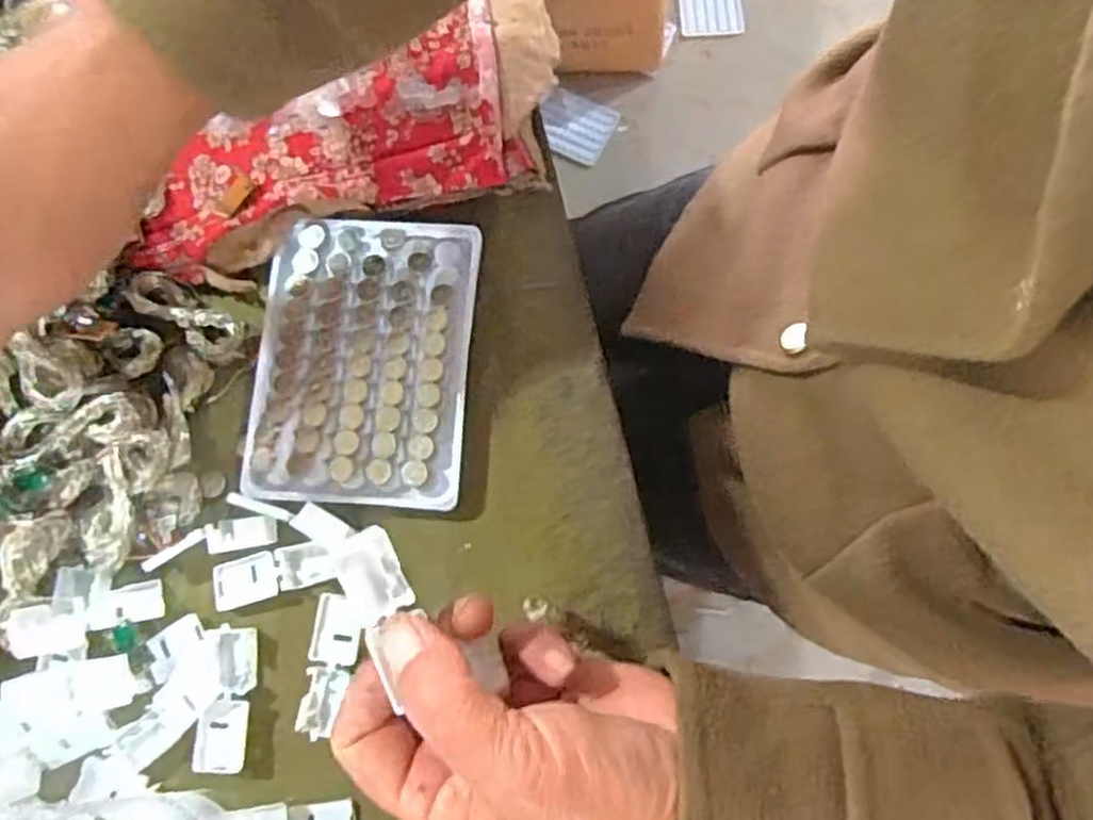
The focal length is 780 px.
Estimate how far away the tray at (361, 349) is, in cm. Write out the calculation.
Endpoints: (367, 220), (367, 506)
Actual span ≈ 12.6 cm
Span in pixels = 506 - 220 = 286 px
Distance from the camera = focal length × actual span / span in pixels = 780 × 12.6 / 286 = 34.4 cm
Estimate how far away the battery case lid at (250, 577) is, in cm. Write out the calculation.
Endpoints: (213, 591), (278, 571)
Actual span ≈ 2.9 cm
Span in pixels = √((278 - 213)² + (591 - 571)²) = 68 px
Distance from the camera = focal length × actual span / span in pixels = 780 × 2.9 / 68 = 33.3 cm
